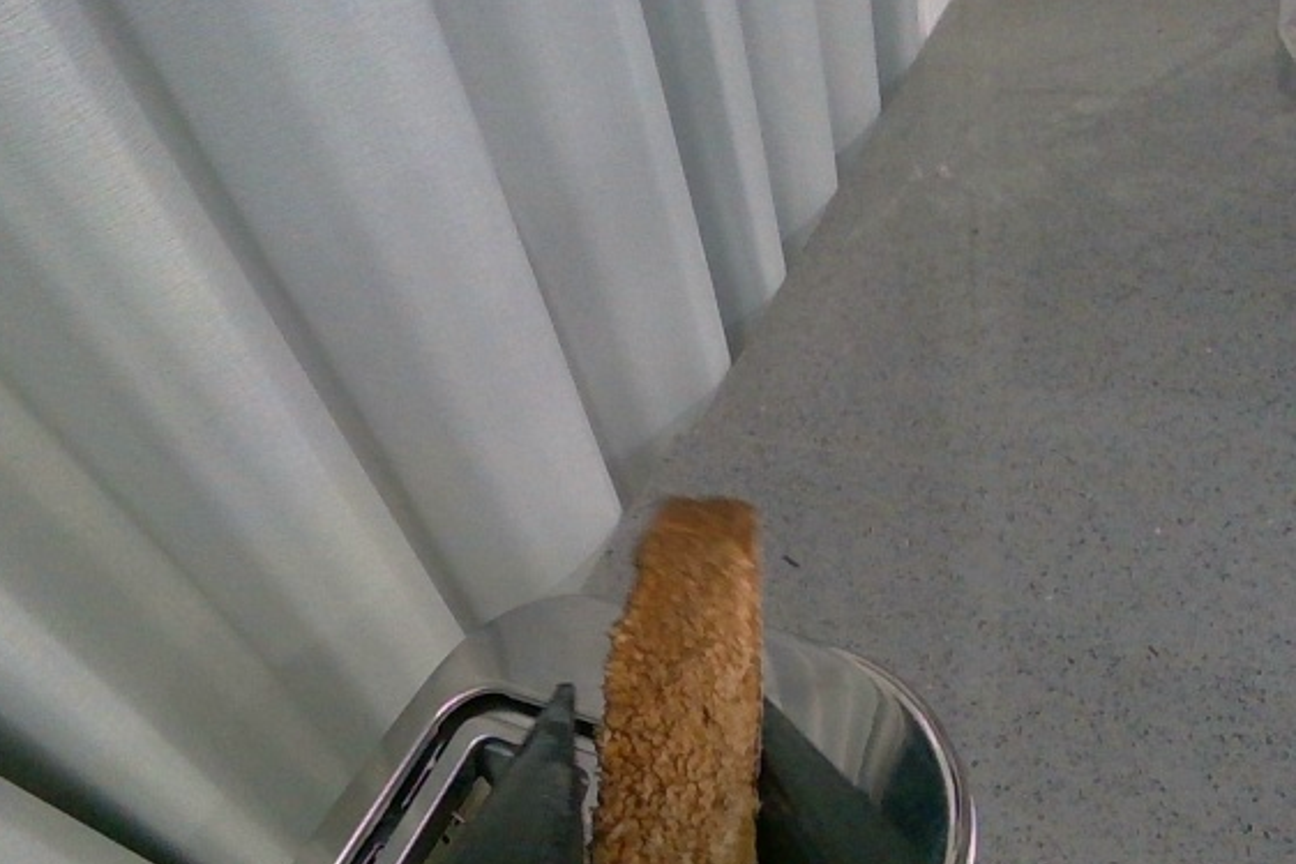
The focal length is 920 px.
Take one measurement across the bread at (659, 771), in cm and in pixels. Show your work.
True size ~ 1.5 cm
Edges: (601, 770), (758, 774)
Size in pixels = sqrt((758 - 601)**2 + (774 - 770)**2) = 157 px
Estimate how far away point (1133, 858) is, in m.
0.341
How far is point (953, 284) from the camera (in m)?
0.614
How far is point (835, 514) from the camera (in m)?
0.504
